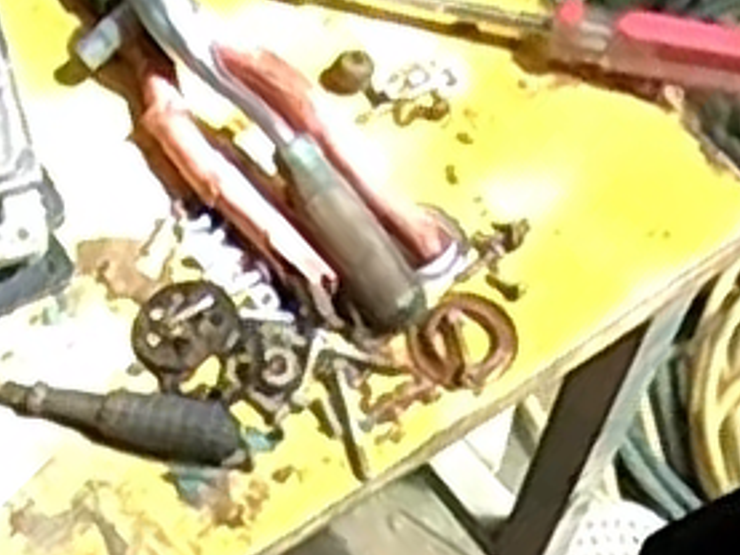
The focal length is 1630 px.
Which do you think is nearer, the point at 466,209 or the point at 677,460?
the point at 466,209

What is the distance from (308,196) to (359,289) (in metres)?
0.03

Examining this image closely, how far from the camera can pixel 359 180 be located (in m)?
0.52

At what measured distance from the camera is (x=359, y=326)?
0.51 m

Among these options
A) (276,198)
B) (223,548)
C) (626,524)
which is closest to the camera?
(223,548)

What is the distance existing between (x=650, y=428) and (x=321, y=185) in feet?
1.66

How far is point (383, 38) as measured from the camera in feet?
1.84

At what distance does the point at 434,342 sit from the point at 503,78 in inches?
4.19

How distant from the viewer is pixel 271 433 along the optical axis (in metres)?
0.49

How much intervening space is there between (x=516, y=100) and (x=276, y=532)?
0.577 ft

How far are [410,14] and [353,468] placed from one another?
17.1cm

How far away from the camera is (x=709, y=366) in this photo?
0.99 meters

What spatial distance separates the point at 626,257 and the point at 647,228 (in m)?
0.01

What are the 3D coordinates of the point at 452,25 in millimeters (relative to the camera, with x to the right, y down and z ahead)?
(28, -87, 567)

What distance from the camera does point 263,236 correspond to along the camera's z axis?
50.8 cm

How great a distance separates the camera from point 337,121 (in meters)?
0.54

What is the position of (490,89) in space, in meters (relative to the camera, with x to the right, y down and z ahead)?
(0.040, -0.064, 0.557)

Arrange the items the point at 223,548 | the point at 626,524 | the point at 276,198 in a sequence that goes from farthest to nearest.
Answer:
the point at 626,524 → the point at 276,198 → the point at 223,548

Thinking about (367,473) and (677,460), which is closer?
(367,473)

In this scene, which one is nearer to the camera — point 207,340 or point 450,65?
point 207,340

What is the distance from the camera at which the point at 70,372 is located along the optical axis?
49.5 centimetres

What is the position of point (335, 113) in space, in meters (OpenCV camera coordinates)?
(-0.012, -0.054, 0.541)

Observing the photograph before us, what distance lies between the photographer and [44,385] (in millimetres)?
482
